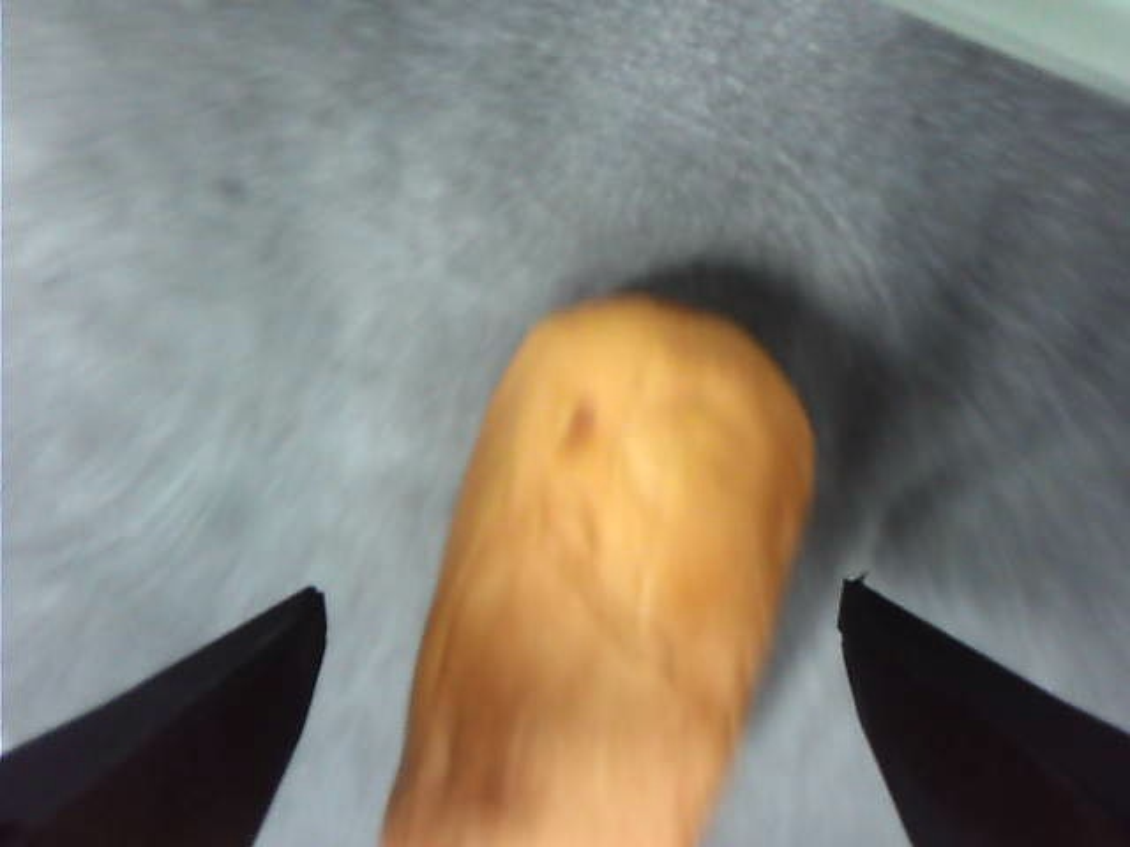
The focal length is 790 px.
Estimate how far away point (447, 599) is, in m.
0.105
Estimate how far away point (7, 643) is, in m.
0.179
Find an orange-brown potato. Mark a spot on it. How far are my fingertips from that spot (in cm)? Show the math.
Where the fingertips would meet: pixel (585, 612), depth ≈ 12.3 cm
Orange-brown potato: pixel (632, 507), depth ≈ 9.5 cm
Ahead = object depth − fingertip depth = 9.5 − 12.3 = -2.8 cm
Right of the fingertips ≈ 0.5 cm
Down from the fingertips ≈ -1.9 cm
Total distance = √(ahead² + right² + down²) = √((-2.8)² + 0.5² + (-1.9)²) = 3.4 cm
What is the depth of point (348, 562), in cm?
15.4
